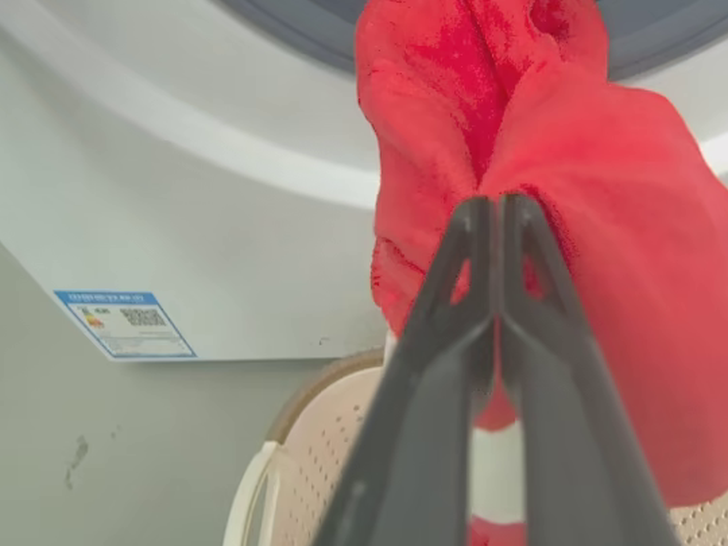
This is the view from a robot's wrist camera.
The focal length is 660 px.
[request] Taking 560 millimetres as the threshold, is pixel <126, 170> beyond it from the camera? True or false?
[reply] false
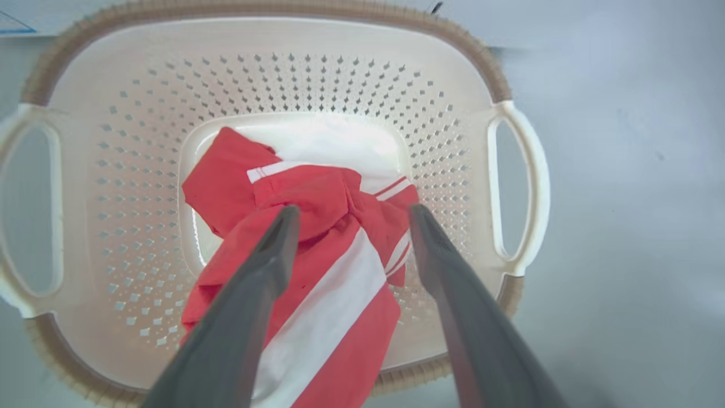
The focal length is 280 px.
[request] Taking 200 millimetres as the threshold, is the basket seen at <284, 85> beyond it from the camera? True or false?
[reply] true
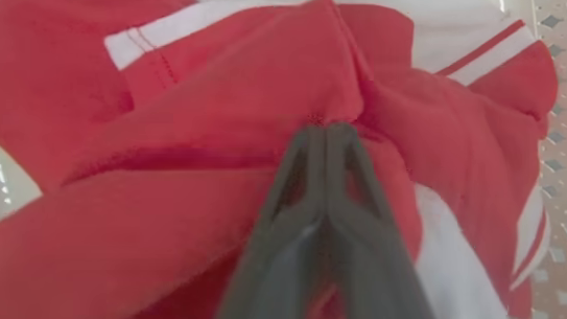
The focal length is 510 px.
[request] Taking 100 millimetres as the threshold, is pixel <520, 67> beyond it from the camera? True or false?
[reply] true
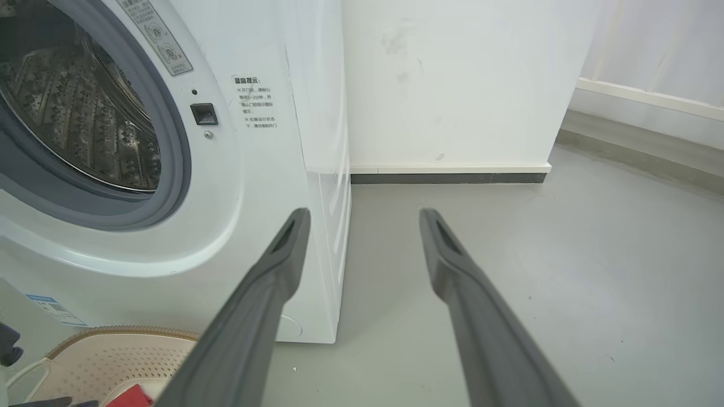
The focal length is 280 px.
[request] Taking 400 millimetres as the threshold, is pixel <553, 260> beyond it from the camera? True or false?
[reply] true
